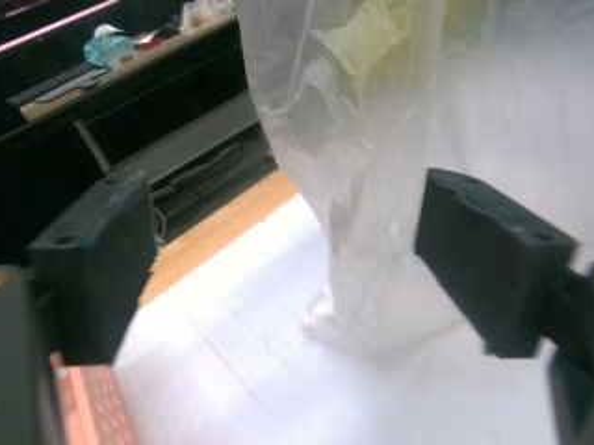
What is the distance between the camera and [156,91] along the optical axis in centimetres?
152.5

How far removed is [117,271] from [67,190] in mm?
1641

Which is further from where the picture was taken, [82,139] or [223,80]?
[223,80]

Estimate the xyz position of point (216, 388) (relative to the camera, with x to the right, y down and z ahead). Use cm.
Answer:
(-5.6, 11.4, 27.3)

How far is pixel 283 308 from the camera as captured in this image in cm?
31.3

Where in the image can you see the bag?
(392,112)

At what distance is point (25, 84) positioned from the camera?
1.327 meters

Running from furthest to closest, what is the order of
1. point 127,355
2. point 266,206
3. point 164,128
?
point 164,128 → point 266,206 → point 127,355

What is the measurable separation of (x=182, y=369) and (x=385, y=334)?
149 mm

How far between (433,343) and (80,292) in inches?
9.16

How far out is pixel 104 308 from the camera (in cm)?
7.6

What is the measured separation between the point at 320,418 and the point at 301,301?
0.307 ft

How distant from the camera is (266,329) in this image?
30.3cm

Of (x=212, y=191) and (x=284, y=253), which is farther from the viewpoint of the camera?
(x=212, y=191)

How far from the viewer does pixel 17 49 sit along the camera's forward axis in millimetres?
1191

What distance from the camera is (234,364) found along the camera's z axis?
0.933 feet

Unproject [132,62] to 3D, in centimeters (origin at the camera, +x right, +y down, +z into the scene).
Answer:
(-44.9, -43.9, 106.7)

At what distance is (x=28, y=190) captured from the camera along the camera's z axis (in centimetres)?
143.5
